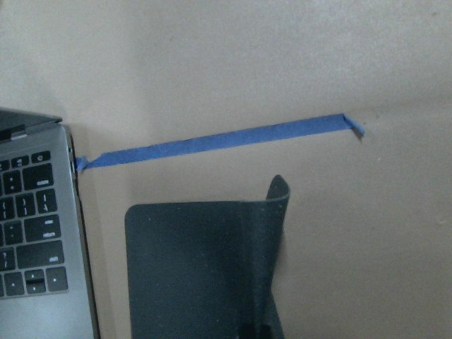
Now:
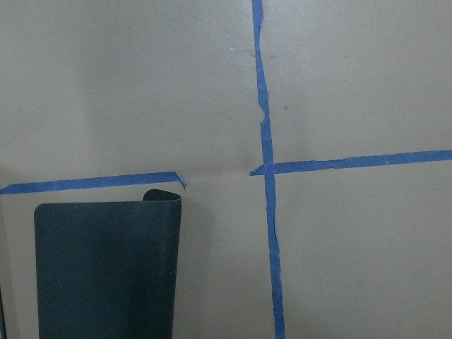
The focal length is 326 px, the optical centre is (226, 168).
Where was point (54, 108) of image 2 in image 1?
[156, 42]
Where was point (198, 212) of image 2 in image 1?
[386, 177]
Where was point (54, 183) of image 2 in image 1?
[160, 147]
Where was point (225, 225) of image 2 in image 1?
[438, 198]
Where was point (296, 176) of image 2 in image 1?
out of view
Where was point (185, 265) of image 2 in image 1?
[369, 266]
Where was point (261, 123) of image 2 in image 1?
out of view
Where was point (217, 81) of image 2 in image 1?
out of view
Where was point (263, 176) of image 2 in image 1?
out of view
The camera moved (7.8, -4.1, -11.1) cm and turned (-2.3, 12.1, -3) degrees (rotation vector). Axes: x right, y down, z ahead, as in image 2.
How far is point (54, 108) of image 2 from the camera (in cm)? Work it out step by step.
In image 1: (156, 42)
Lens distortion: small
Without the rotation = (156, 42) rotated by (2.3, -12.1, 3) degrees = (85, 11)
Parallax in y = 11 - 108 = -97 px
Pixels from centre = 11 - 168 = -157 px
Depth = (focal length * move down - pixels from centre * move ahead) / parallax = (326 * (-4.1) - (-157) * (-11.1)) / (-97) = (-1336.6 - 1742.7) / (-97) = -3079.3 / (-97) = 31.7 cm
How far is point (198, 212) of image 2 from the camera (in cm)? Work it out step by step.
In image 1: (386, 177)
Lens distortion: small
Without the rotation = (386, 177) rotated by (2.3, -12.1, 3) degrees = (307, 170)
Parallax in x = 307 - 198 = 109 px
Pixels from centre = 307 - 226 = 81 px
Depth = (focal length * move right - pixels from centre * move ahead) / parallax = (326 * 7.8 - 81 * (-11.1)) / 109 = (2542.8 - (-899.1)) / 109 = 3441.9 / 109 = 31.6 cm
